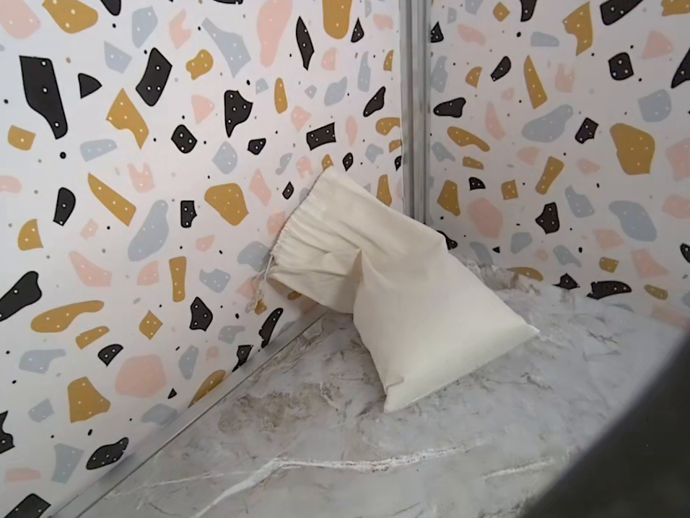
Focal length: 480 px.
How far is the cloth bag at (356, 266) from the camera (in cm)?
54.9
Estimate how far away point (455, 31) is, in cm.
62.8
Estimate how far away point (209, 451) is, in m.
0.516
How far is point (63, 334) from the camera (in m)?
0.453
